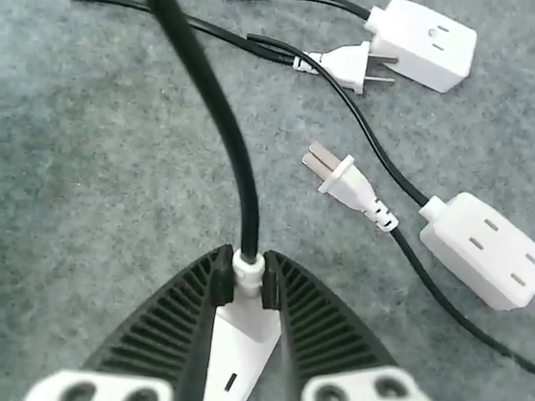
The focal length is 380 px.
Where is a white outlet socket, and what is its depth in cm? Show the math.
Location: (481, 251)
Opposite edges: (456, 276), (507, 220)
Span in the image = sqrt((507 - 456)**2 + (276 - 220)**2) = 76 px
Real span ~ 3.2 cm
Depth = focal length * real span / span in the image = 380 * 3.2 / 76 = 16.0 cm
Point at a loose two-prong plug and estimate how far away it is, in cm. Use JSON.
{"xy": [347, 185], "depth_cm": 16.8}
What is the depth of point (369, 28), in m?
0.195
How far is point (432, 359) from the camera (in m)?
0.167
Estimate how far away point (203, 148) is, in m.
0.183
